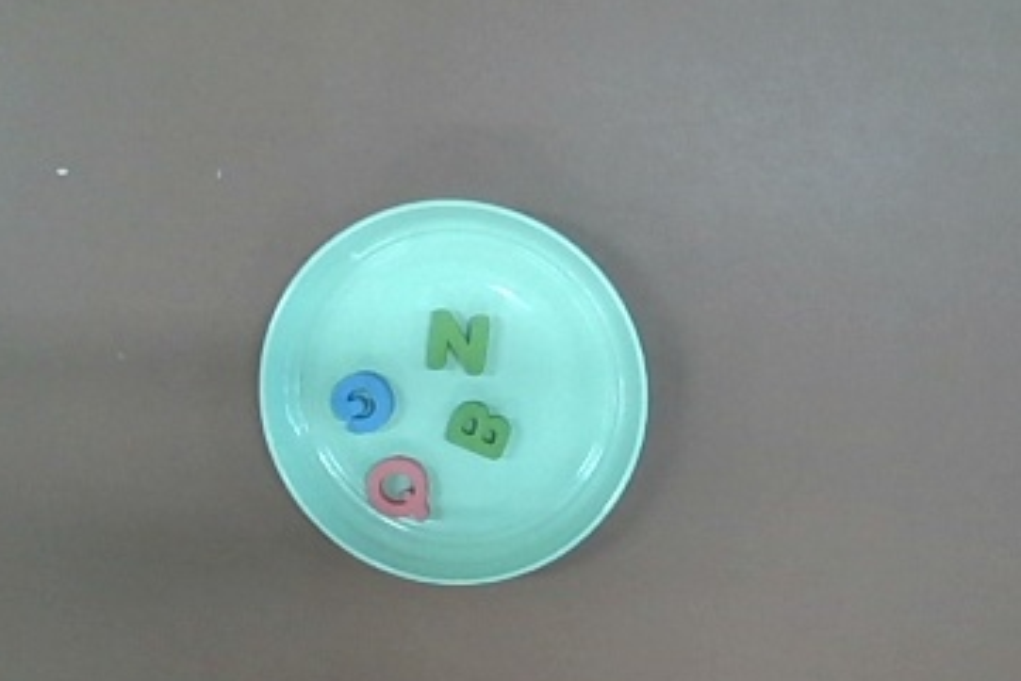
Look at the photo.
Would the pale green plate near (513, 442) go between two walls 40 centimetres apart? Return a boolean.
true
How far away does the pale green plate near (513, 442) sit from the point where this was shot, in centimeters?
58.4 centimetres from the camera.
